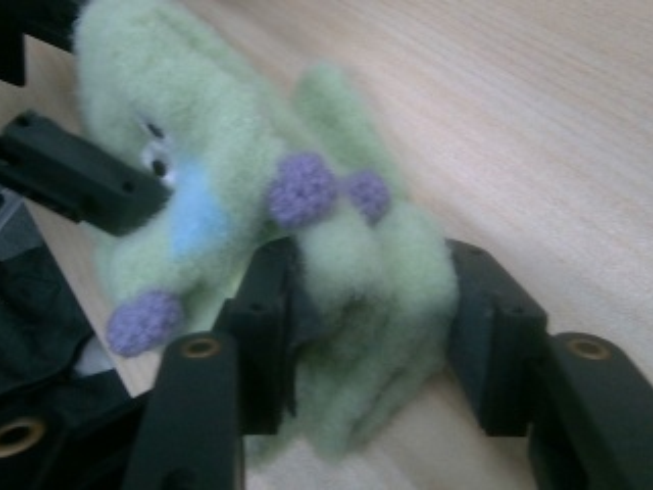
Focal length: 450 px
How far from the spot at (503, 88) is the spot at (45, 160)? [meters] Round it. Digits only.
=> 0.11
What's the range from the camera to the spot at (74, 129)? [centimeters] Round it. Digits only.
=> 19
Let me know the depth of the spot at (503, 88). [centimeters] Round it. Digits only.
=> 12
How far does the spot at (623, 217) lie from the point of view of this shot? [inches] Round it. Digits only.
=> 4
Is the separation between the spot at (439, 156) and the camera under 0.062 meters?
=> No
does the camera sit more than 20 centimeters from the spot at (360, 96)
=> No
